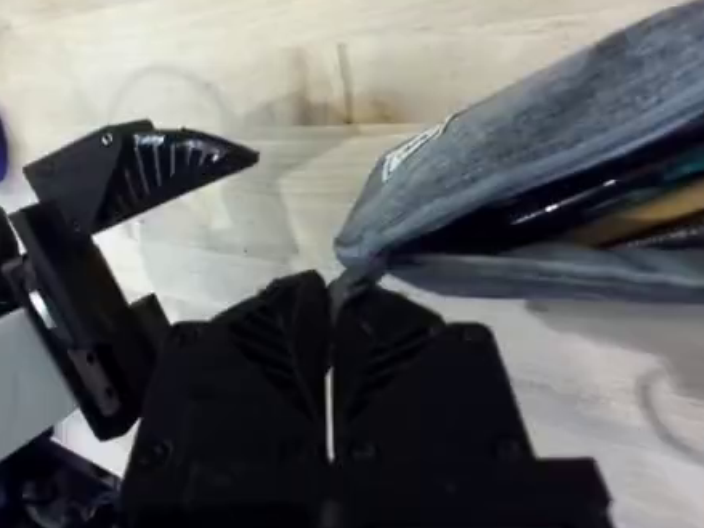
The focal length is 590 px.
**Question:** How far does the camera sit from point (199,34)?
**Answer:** 0.389m

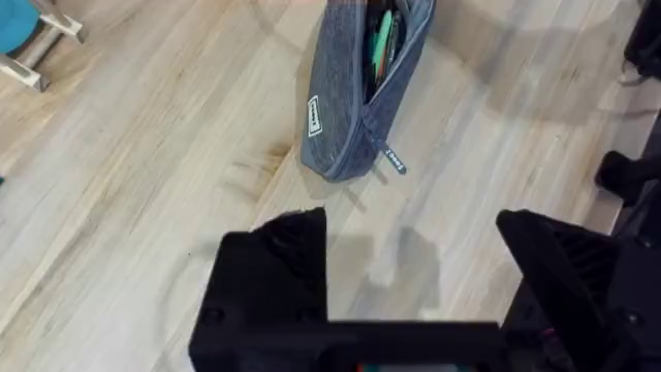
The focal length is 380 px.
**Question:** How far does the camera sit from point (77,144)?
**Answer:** 0.389m

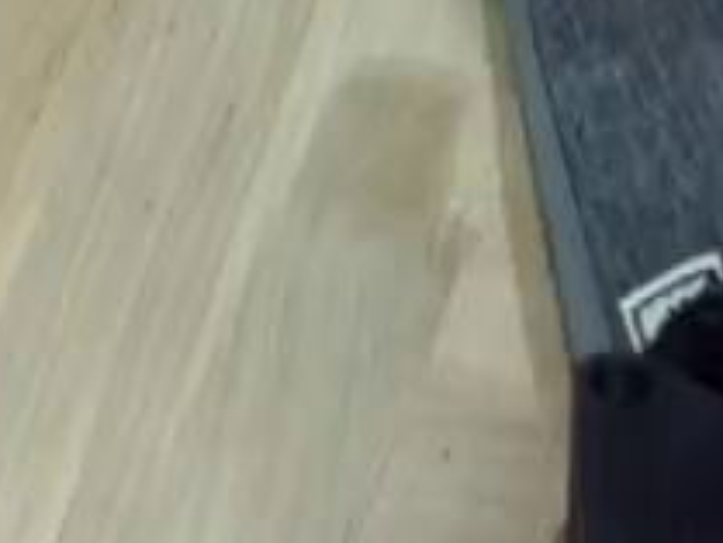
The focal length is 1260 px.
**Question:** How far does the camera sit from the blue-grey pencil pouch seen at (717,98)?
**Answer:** 0.200m

